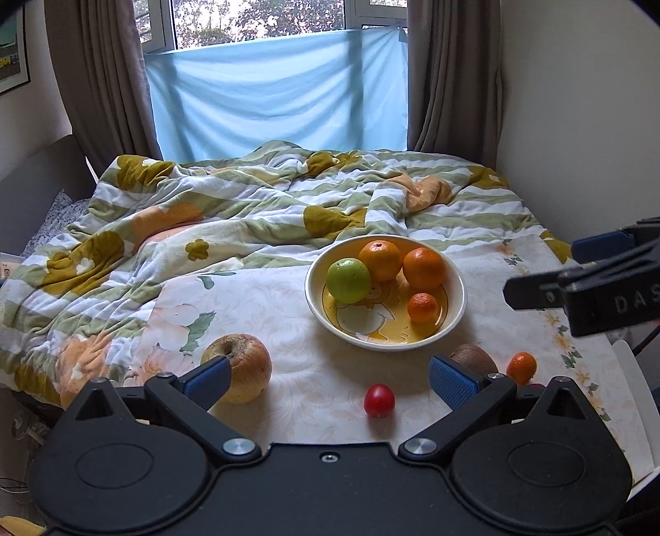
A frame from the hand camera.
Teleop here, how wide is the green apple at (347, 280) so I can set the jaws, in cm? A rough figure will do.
around 5 cm
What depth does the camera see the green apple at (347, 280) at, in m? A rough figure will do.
around 0.36 m
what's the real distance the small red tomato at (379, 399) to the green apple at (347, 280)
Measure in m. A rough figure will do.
around 0.14 m
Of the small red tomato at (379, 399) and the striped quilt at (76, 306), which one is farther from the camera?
the striped quilt
